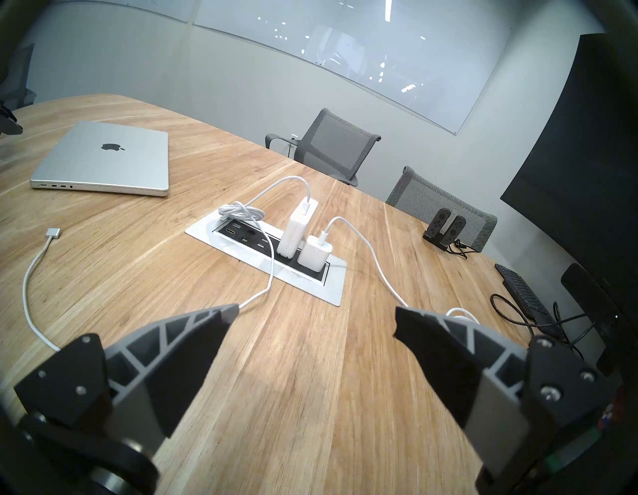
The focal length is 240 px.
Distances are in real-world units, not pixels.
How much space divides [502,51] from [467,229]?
2.25 meters

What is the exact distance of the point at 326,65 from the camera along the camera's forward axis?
2138 millimetres

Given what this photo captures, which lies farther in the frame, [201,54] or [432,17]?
[201,54]

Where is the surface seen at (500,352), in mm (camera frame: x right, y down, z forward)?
(55, 33, 63)

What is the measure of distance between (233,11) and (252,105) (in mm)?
992

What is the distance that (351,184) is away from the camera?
1298 mm

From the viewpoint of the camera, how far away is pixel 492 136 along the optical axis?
1680 millimetres

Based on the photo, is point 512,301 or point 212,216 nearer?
point 212,216

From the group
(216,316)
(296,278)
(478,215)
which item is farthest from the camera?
(478,215)

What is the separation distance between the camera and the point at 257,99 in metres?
2.35

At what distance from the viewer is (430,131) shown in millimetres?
2229

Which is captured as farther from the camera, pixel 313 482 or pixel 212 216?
pixel 212 216

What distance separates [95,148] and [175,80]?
2775mm

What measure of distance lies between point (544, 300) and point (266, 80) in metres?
2.71

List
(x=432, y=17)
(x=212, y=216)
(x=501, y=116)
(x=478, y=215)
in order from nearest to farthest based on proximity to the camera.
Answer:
(x=212, y=216) → (x=478, y=215) → (x=501, y=116) → (x=432, y=17)

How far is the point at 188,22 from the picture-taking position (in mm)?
2029

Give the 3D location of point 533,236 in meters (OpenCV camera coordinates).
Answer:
(0.982, -0.026, 0.953)

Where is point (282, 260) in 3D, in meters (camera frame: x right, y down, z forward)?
(-0.050, 0.027, 0.372)

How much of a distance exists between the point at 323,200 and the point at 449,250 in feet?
1.46

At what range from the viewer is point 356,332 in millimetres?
314

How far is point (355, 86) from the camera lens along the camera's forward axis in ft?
7.13

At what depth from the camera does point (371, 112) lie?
224.7 centimetres

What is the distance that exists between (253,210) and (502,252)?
129.4 centimetres
